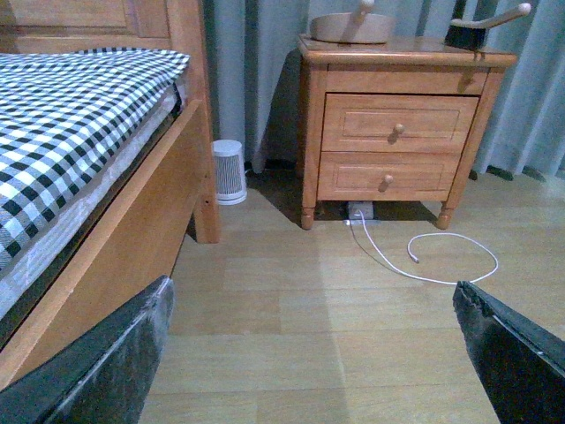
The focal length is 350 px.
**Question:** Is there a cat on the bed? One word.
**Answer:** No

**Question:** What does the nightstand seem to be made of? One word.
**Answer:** Wood

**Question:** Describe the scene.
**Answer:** A bed with a checked cover and a wooden frame stands on the left, and a small wooden cabinet with drawers stands further back in front of pale blue curtains. A white cylinder sits on the floor between them, and a white cable trails across the light wood-look floor. Two dark gripper fingers show at the lower corners.

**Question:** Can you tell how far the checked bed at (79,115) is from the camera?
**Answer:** approx. 378 millimetres

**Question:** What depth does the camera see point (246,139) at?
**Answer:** approx. 1318 millimetres

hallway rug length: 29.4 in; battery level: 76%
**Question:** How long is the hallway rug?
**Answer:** 29.4 in

